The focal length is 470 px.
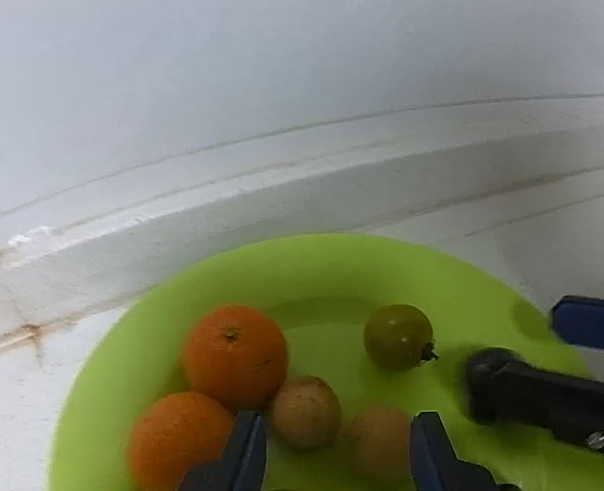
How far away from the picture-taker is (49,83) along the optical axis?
16.3cm

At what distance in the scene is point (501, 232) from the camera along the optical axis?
266 mm

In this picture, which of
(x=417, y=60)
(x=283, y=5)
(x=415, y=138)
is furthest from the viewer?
(x=415, y=138)

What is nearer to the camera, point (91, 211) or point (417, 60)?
point (91, 211)

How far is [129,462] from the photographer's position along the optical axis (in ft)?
0.443

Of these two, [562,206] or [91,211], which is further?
[562,206]

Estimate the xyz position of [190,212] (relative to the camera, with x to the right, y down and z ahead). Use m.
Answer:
(-0.052, -0.016, 0.217)

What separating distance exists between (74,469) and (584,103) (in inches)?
15.05

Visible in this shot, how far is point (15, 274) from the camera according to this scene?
19.3cm

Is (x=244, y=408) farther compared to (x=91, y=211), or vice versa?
(x=91, y=211)

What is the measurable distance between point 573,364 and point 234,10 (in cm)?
20.6

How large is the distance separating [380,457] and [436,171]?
6.88 inches

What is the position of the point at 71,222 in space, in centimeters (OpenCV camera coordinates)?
(-10.9, -1.4, 20.3)

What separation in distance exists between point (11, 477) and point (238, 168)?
0.178 meters

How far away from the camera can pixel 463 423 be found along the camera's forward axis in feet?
0.556

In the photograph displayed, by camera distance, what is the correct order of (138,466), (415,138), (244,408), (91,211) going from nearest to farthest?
(138,466) < (244,408) < (91,211) < (415,138)

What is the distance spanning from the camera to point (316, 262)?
0.219m

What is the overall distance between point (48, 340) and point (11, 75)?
0.129 metres

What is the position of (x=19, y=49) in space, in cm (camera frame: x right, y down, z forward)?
(-11.0, -8.0, 14.8)

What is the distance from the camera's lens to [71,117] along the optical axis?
0.176 metres

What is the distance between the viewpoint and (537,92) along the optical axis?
0.274 m

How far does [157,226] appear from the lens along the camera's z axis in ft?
0.701

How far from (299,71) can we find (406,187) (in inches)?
3.71
